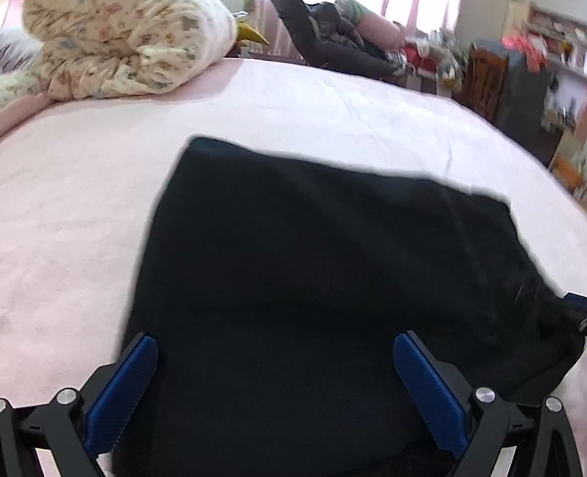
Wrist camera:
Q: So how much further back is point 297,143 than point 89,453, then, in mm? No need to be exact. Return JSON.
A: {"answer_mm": 339}
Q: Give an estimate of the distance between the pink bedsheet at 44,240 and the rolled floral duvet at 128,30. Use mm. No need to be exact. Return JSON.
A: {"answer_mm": 479}
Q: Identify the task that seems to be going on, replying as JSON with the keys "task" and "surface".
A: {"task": "handling or folding a dark piece of clothing", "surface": "bed"}
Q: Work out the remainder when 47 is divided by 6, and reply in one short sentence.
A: The remainder is 5.
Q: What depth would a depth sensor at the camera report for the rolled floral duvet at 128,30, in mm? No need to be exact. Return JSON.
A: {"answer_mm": 385}
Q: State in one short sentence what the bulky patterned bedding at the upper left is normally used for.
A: It is normally used to keep a person warm in bed.
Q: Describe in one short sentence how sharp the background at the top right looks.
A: The background at the top right looks blurry.
